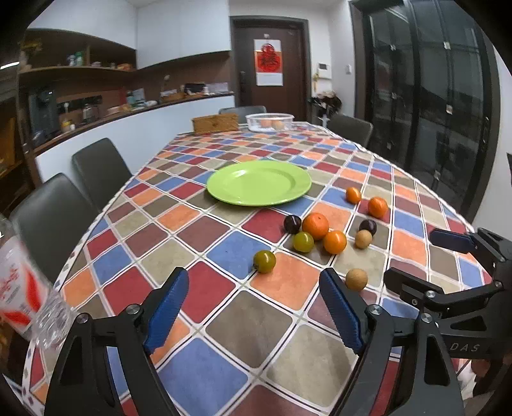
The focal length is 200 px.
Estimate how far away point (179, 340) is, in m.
0.16
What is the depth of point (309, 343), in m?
0.16
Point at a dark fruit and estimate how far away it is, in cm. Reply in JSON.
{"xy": [292, 221], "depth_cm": 28.4}
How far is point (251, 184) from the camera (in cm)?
42.4
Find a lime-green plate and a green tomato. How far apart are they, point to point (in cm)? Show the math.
Lime-green plate: at (256, 182), depth ≈ 43.0 cm
Green tomato: at (303, 240), depth ≈ 25.0 cm
Gap in the image plane ≈ 12.1 cm
Depth gap = 43.0 − 25.0 = 18.0 cm
Straight-line distance = √(gap in the image plane² + depth gap²) = √(12.1² + 18.0²) = 21.7 cm
